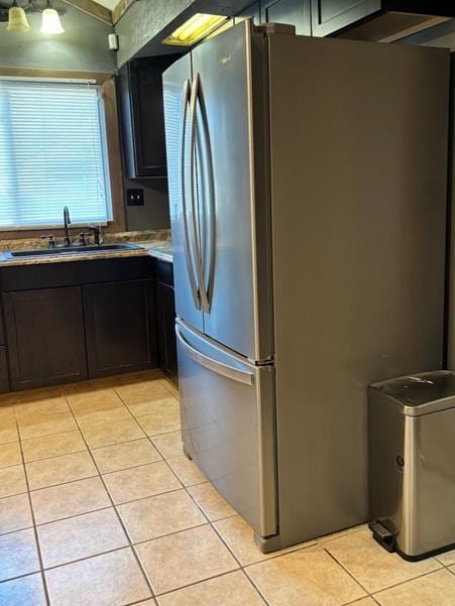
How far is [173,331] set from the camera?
362 cm

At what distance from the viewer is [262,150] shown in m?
1.77

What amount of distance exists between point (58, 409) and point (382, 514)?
2165 millimetres

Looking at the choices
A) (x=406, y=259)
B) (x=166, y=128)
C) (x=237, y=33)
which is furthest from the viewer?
(x=166, y=128)

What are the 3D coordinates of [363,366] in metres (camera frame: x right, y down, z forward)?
(0.49, 0.23, 2.04)

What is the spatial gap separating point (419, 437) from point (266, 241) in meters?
0.81

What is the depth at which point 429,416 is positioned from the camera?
6.09 feet

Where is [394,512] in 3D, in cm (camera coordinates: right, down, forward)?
(58, 72, 196)

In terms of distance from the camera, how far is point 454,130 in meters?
2.03

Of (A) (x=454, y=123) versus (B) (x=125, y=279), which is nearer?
(A) (x=454, y=123)

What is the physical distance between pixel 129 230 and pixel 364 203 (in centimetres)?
276

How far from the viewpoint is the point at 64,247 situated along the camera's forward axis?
4.06 metres

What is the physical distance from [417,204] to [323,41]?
2.17 feet

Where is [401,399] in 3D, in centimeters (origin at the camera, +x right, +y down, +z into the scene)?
(59, 33, 191)

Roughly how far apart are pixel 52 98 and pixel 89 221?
912 millimetres

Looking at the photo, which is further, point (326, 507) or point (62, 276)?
point (62, 276)

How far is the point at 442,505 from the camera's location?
193cm

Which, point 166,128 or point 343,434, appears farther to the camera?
point 166,128

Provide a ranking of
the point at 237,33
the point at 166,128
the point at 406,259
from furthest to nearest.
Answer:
the point at 166,128, the point at 406,259, the point at 237,33

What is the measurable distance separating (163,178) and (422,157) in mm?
2680

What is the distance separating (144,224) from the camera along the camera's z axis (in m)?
4.44

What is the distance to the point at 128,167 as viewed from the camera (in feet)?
13.9

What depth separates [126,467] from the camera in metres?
2.73
